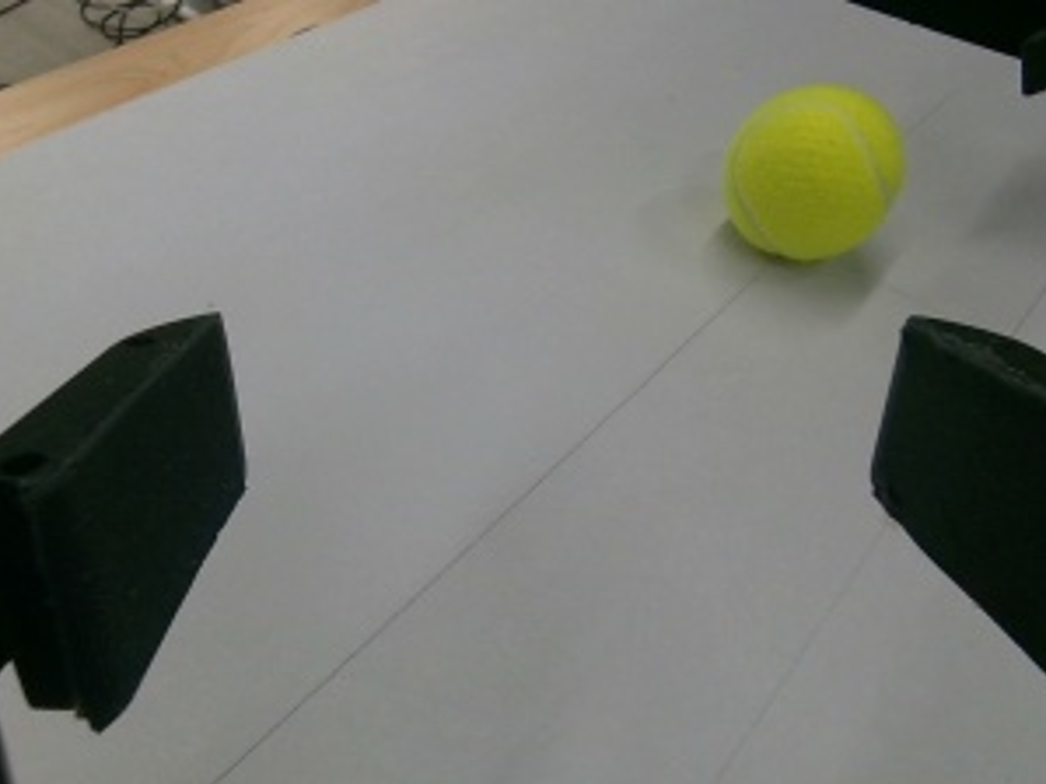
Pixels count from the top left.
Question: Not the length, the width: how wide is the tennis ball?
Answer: 0.065m

